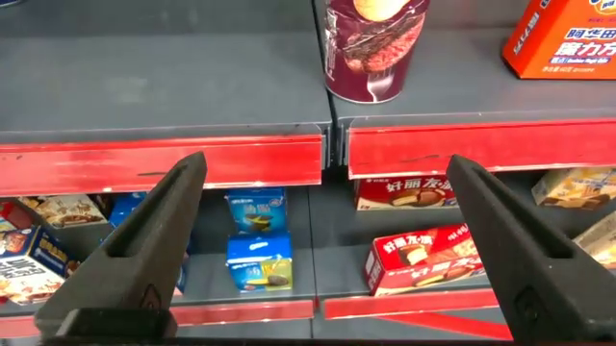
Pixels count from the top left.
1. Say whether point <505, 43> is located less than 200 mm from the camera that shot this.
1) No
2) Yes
1)
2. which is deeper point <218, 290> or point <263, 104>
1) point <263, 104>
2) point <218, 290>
2)
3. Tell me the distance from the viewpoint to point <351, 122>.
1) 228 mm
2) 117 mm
1)
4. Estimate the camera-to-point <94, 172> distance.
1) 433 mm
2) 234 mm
2)
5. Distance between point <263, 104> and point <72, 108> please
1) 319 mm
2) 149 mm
2)
